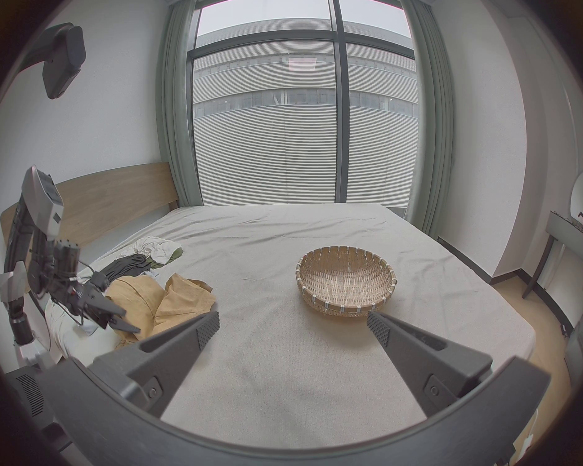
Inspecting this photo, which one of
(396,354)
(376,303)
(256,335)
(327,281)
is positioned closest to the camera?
(396,354)

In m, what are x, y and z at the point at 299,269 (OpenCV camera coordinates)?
(0.023, 0.100, 0.436)

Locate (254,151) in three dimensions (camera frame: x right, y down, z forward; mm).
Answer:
(-333, -731, 1341)

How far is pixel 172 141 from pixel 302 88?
1.256m

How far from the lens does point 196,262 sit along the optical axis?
23.44 inches

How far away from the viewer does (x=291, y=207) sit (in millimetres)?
1252

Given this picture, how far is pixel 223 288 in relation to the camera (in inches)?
18.34

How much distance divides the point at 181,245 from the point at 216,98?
139.3 centimetres

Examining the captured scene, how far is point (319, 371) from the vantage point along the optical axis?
0.242m

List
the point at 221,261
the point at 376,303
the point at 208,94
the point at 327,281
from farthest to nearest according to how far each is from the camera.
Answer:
the point at 208,94, the point at 221,261, the point at 327,281, the point at 376,303

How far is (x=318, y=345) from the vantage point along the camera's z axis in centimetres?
29.2

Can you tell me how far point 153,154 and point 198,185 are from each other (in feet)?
1.797

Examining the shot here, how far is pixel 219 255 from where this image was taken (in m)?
0.635

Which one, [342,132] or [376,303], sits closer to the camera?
[376,303]

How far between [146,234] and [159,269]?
54.0cm

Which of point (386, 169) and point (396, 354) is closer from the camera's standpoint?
point (396, 354)

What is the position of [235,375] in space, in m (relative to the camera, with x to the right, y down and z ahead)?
(-0.108, 0.274, 0.237)

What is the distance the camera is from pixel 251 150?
1336 millimetres

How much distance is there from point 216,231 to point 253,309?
60.5 cm

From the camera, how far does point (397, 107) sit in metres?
0.995

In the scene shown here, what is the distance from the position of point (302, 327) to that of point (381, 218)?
3.041ft

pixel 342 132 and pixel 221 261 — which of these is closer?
pixel 221 261

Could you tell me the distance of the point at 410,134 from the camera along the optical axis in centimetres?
107.0
